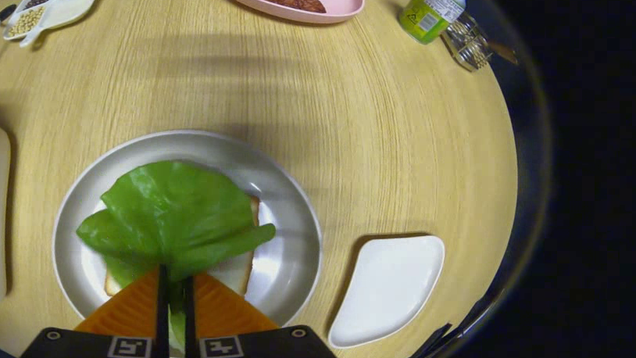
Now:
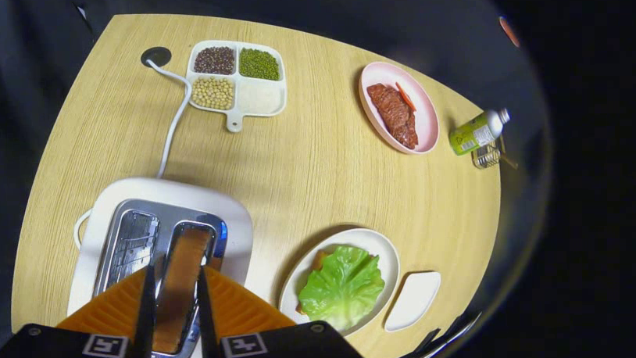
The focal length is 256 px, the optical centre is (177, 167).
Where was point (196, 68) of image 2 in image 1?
[24, 8]
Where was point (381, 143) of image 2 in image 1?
[250, 14]
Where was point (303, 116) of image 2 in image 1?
[122, 11]
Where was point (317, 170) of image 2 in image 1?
[127, 61]
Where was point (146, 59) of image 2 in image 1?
out of view
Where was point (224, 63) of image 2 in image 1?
out of view
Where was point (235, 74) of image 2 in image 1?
out of view
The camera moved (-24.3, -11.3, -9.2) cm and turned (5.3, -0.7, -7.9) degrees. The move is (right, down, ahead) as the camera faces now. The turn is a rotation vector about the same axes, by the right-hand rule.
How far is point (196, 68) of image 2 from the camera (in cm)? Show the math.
Match in image 1: (24, 8)
Lens distortion: too large to triangulate
Estimated depth: about 40.9 cm
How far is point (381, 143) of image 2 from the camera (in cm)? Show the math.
Match in image 1: (250, 14)
Lens distortion: too large to triangulate
Estimated depth: about 34.2 cm
